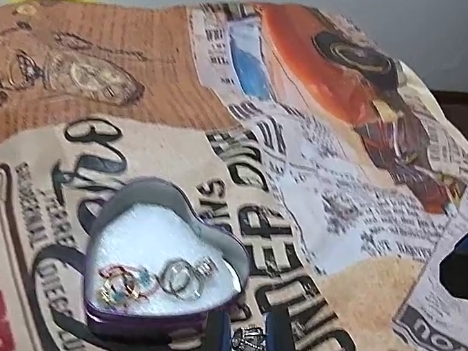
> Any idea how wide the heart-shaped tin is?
9.8 centimetres
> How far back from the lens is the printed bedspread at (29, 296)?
23.3 centimetres
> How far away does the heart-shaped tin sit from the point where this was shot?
22.0 centimetres
